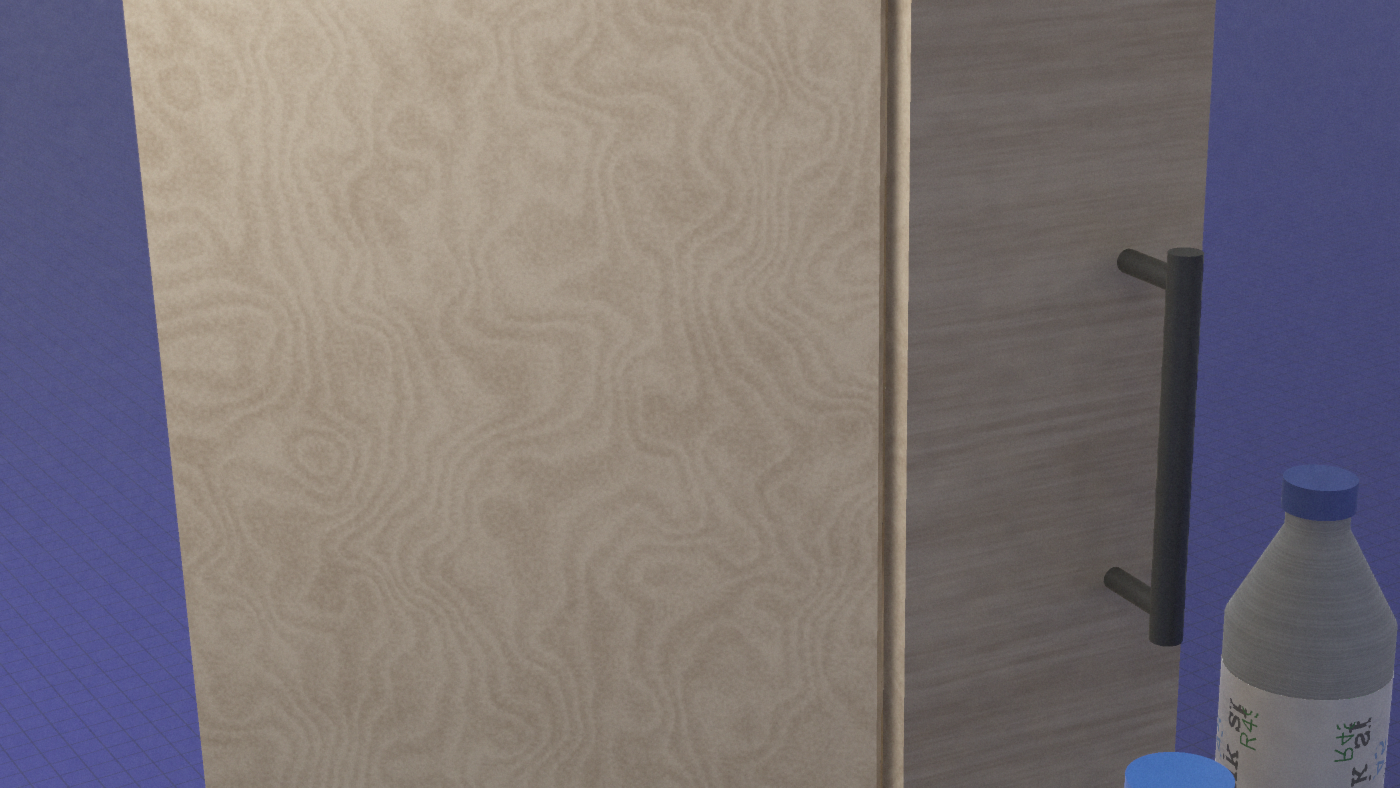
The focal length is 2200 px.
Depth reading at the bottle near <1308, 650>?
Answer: 88.4 cm
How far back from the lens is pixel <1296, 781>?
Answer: 90.3 cm
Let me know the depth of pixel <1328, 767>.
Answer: 89.9 cm
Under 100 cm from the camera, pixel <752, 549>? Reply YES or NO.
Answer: YES
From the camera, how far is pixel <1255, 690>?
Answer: 90.2 cm
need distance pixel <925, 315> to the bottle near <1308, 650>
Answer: 30.1 cm
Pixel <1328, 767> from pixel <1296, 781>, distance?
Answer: 1.4 cm
